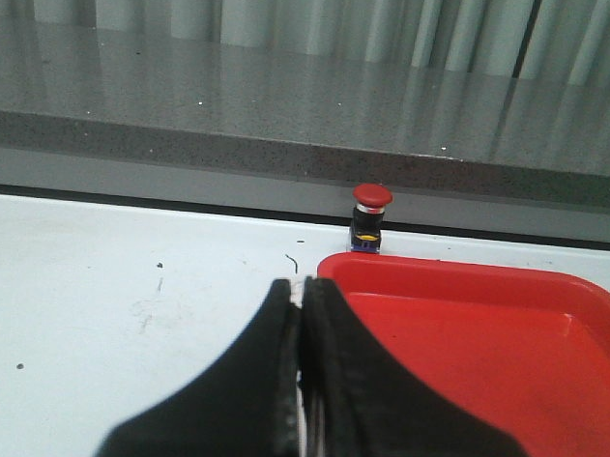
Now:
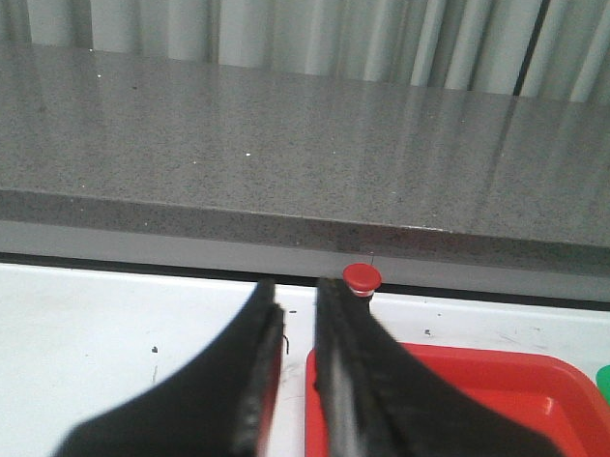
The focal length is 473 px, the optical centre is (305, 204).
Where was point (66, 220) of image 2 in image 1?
[69, 146]
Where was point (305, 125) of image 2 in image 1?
[309, 85]
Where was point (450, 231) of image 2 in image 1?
[461, 159]
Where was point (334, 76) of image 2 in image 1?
[335, 57]
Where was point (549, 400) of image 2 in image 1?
[568, 317]
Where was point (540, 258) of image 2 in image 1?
[552, 189]
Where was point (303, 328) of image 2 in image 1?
[310, 251]
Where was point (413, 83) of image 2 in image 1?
[413, 64]
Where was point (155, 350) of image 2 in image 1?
[160, 265]
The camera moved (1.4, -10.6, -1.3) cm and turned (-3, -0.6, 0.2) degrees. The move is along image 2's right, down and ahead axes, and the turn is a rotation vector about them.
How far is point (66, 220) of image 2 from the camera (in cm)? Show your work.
Same point in image 1: (69, 146)
Lens distortion: small
Corrected for the turn = (69, 146) rotated by (3, 0.6, -0.2) degrees = (73, 122)
Parallax in y = 122 - 220 = -98 px
Pixels from centre = 122 - 204 = -82 px
Depth = (focal length * move down - pixels from centre * move ahead) / parallax = (473 * (-10.6) - (-82) * (-1.3)) / (-98) = (-5013.8 - 106.6) / (-98) = -5120.4 / (-98) = 52.2 cm
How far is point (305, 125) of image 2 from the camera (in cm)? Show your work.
Same point in image 1: (309, 85)
Lens distortion: small
Corrected for the turn = (309, 85) rotated by (3, 0.6, -0.2) degrees = (314, 58)
Parallax in y = 58 - 125 = -67 px
Pixels from centre = 58 - 204 = -146 px
Depth = (focal length * move down - pixels from centre * move ahead) / parallax = (473 * (-10.6) - (-146) * (-1.3)) / (-67) = (-5013.8 - 189.8) / (-67) = -5203.6 / (-67) = 77.7 cm
